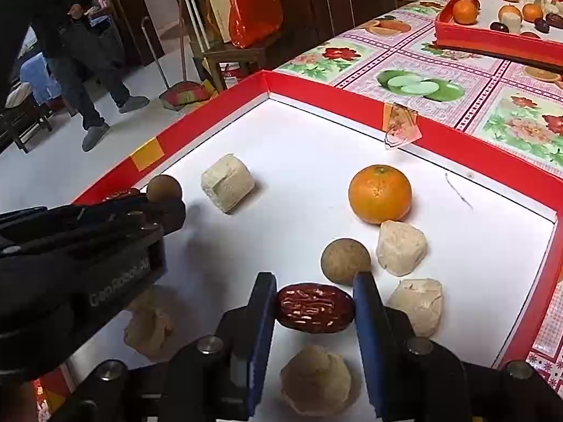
Does the red date appear to the left or to the right of the beige puffed block at pixel (228, 183) in the frame?
A) left
B) right
Answer: B) right
Does the red date need to move down or up in the image so that it reaches the beige puffed block at pixel (228, 183)?
A) up
B) down
Answer: A) up
quick depth q: does the beige puffed block at pixel (228, 183) need to go farther from the cam or closer to the cam to get to the red date?
A) farther
B) closer
Answer: B) closer
In the robot's view, is the beige puffed block at pixel (228, 183) wider than 1 cm?
A) No
B) Yes
Answer: B) Yes
